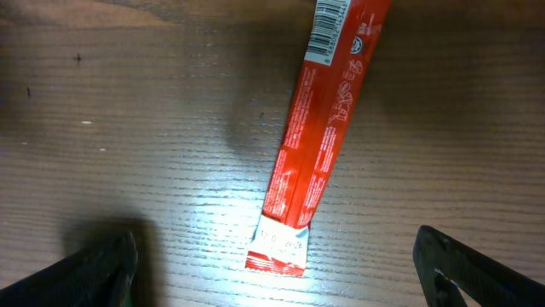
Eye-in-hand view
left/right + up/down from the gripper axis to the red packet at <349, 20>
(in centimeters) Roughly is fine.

Right: 4 cm, up: 7 cm.

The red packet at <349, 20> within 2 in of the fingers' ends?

No.

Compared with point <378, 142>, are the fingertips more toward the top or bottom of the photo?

Bottom.

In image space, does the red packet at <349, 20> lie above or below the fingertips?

Above.

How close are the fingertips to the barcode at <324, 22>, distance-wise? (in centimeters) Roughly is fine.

11 cm.

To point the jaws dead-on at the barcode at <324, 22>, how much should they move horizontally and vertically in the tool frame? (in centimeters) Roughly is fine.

Right: 3 cm, up: 7 cm.

